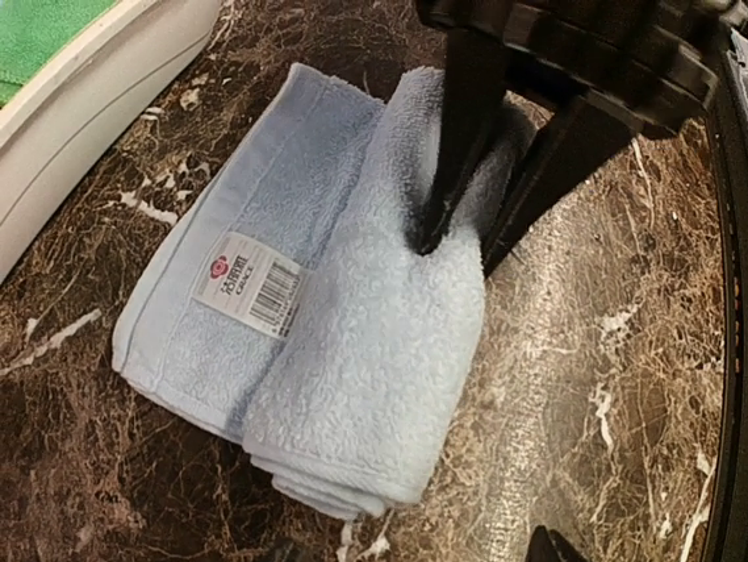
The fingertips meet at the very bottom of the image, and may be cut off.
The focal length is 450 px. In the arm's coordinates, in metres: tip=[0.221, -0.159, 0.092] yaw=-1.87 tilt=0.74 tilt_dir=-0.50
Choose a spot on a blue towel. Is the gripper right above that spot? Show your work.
Blue towel: pixel (334, 367)
Where the gripper would land: (384, 512)
Offset right in the picture: about -0.020 m
Offset up in the picture: about 0.049 m
Picture right, in the arm's axes = (cos(yaw), sin(yaw)) = (cos(-1.87), sin(-1.87)) = (-0.295, -0.956)
Picture up, in the arm's axes = (-sin(yaw), cos(yaw)) = (0.956, -0.295)
Move = offset right * picture right + offset up * picture up = -0.020 * (-0.295, -0.956) + 0.049 * (0.956, -0.295) = (0.053, 0.005) m
Goal = tip + move = (0.221, -0.159) + (0.053, 0.005) = (0.274, -0.154) m
Length of the move = sqrt(0.053^2 + 0.005^2) = 0.053 m
Lined up (within 0.02 m)? 0.053 >= 0.02, so no
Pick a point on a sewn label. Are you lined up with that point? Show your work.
Sewn label: pixel (253, 283)
Where the gripper would land: (384, 512)
Offset right in the picture: about -0.054 m
Offset up in the picture: about 0.088 m
Picture right, in the arm's axes = (cos(yaw), sin(yaw)) = (cos(-1.87), sin(-1.87)) = (-0.295, -0.956)
Picture up, in the arm's axes = (-sin(yaw), cos(yaw)) = (0.956, -0.295)
Move = offset right * picture right + offset up * picture up = -0.054 * (-0.295, -0.956) + 0.088 * (0.956, -0.295) = (0.100, 0.026) m
Goal = tip + move = (0.221, -0.159) + (0.100, 0.026) = (0.321, -0.133) m
Length of the move = sqrt(0.100^2 + 0.026^2) = 0.103 m
Lined up (within 0.02 m)? 0.103 >= 0.02, so no
